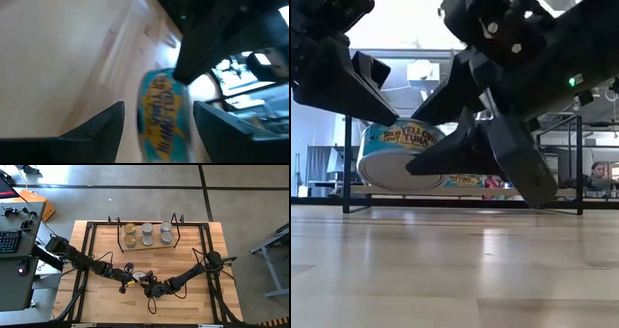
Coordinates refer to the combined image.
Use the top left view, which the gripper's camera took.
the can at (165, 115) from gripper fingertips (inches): 0.6
